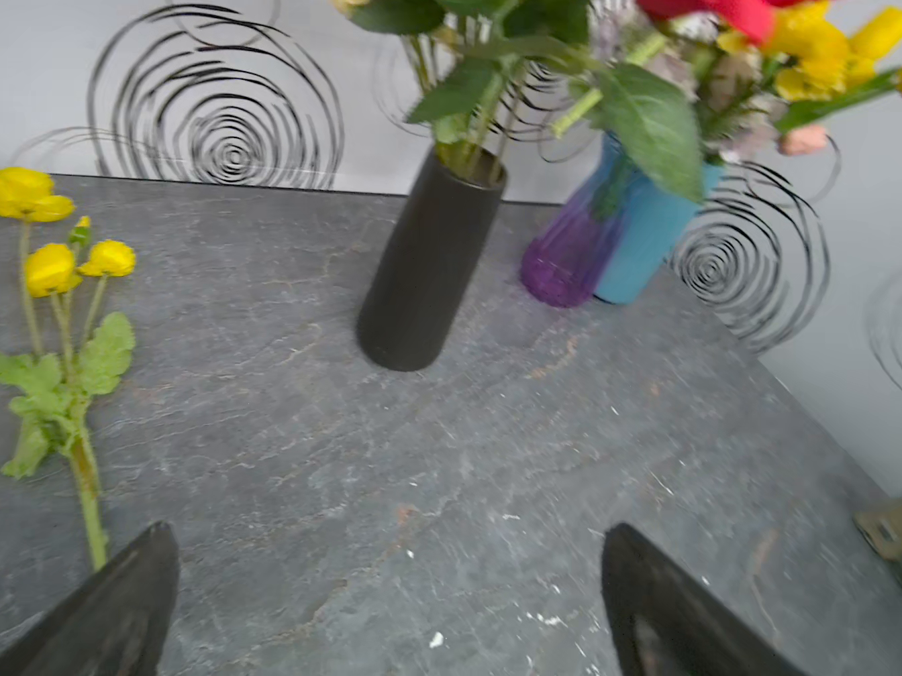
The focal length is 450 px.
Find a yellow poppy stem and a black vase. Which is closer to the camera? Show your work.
Yellow poppy stem: at (27, 299), depth ~ 40.6 cm
Black vase: at (443, 226), depth ~ 36.5 cm
Depths: 36.5 < 40.6
Closer: black vase
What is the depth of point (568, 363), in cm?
55.5
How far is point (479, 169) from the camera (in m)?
0.362
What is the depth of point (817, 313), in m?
0.667
